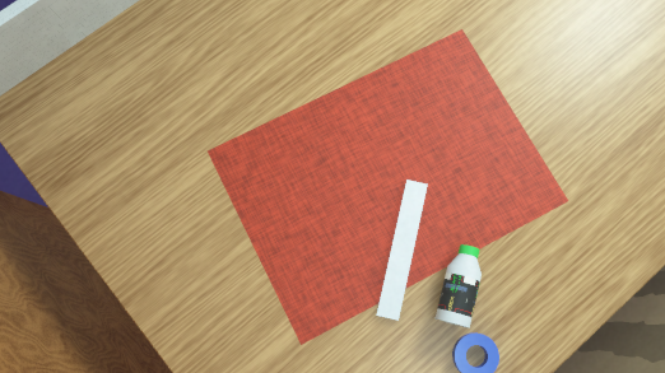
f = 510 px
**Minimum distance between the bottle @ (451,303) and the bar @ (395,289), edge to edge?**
52mm

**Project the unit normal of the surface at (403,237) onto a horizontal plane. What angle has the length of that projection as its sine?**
0 degrees

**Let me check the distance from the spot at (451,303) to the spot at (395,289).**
90mm

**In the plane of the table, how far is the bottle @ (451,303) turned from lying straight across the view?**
74 degrees

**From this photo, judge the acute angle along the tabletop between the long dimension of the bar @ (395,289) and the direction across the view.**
76 degrees

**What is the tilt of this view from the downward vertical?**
15 degrees

